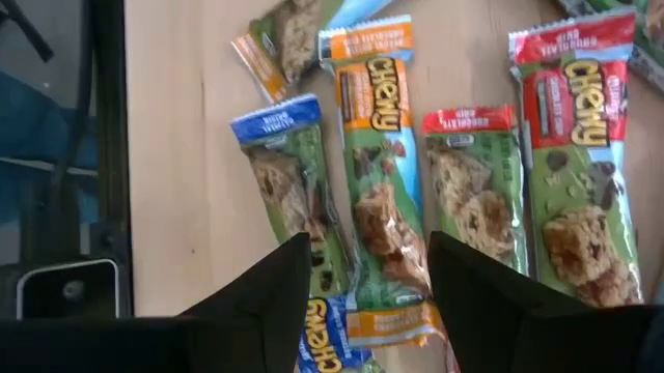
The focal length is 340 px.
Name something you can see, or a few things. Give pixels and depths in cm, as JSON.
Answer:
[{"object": "blue-topped bar", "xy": [291, 197], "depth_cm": 15.0}, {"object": "orange-topped bar", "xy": [379, 176], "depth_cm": 13.7}]

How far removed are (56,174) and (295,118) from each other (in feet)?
0.43

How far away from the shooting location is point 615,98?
4.74 inches

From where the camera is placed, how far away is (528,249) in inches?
5.01

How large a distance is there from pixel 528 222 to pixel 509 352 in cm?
7.9

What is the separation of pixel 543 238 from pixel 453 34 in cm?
9.6

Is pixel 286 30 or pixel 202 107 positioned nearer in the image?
pixel 286 30

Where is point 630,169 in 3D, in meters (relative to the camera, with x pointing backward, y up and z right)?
(-0.133, 0.007, 0.117)

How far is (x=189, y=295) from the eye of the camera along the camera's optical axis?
0.18 metres

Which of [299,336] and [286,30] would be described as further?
[286,30]

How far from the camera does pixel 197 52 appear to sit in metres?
0.18

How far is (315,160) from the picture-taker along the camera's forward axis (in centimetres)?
14.9

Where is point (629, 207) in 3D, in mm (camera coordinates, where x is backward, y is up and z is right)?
(-132, -9, 116)

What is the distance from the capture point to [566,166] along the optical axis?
123 mm

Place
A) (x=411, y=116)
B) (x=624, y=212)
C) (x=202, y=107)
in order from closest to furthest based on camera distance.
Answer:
(x=624, y=212)
(x=411, y=116)
(x=202, y=107)

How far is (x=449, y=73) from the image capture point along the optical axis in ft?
0.50

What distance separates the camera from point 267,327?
61 mm

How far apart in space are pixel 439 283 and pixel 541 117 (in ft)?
0.27
